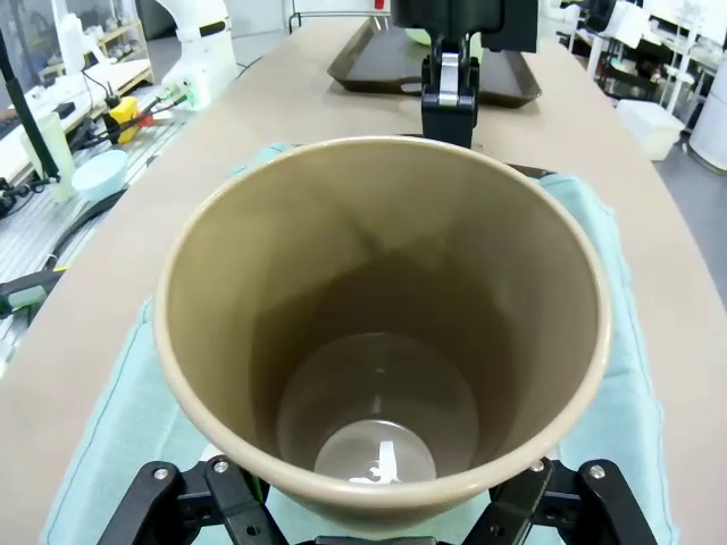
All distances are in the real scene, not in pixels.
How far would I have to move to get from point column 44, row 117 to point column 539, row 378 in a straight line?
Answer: Approx. 83.5 centimeters
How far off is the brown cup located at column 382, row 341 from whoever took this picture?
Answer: Approx. 16.0 centimeters
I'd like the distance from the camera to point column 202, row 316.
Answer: Approx. 9.1 centimeters
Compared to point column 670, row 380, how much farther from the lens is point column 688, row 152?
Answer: Approx. 195.5 centimeters
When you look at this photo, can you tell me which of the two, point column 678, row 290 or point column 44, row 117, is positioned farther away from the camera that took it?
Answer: Point column 44, row 117
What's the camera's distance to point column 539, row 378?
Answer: Approx. 9.4 centimeters
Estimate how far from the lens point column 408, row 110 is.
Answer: Approx. 47.2 centimeters
